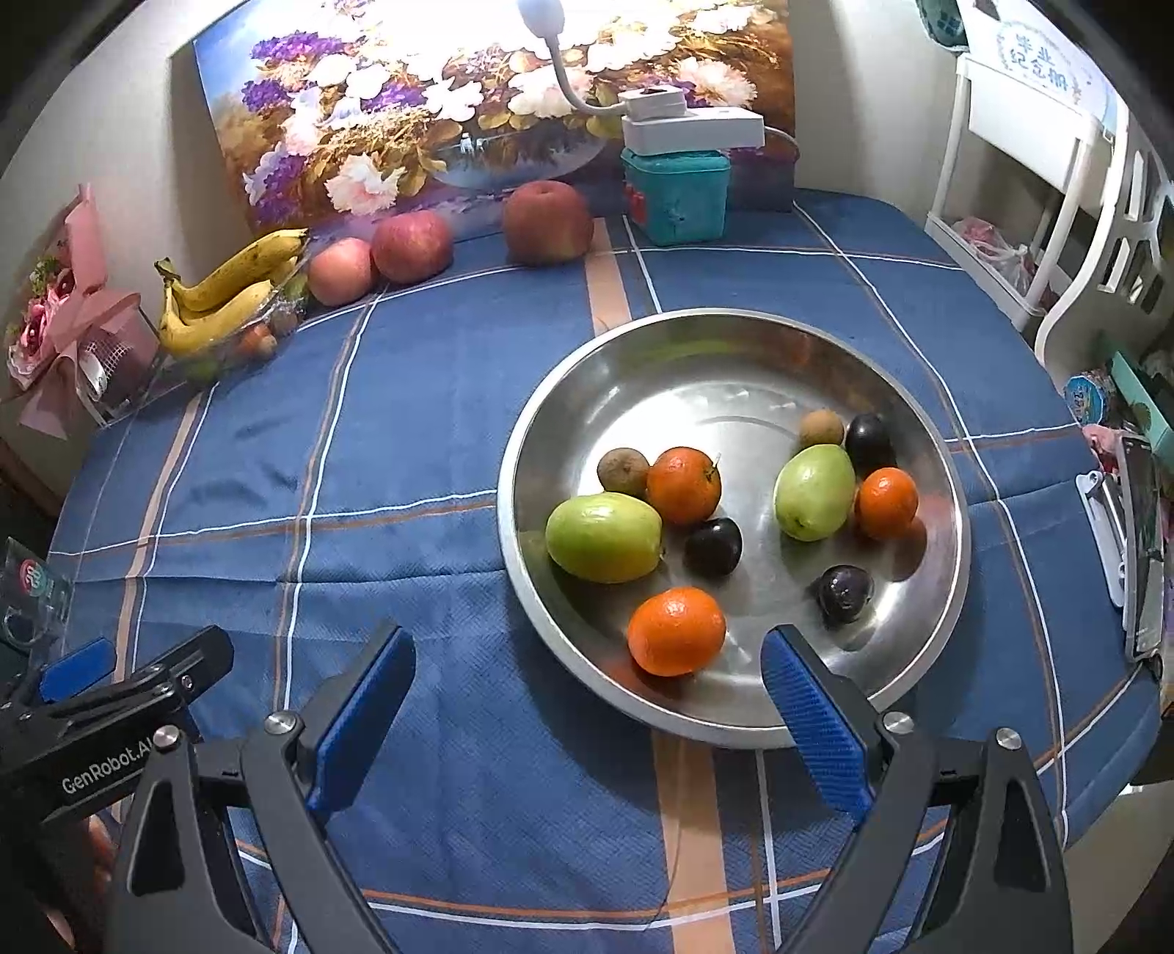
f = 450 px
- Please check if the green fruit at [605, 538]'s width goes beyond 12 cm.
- nope
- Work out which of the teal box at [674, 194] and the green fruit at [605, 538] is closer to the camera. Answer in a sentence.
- The teal box at [674, 194] and the green fruit at [605, 538] differ in depth, and the closer of them is the green fruit.
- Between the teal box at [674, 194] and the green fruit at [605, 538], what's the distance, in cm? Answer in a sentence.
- A straight line from the teal box at [674, 194] to the green fruit at [605, 538] would be 29.5 cm long.
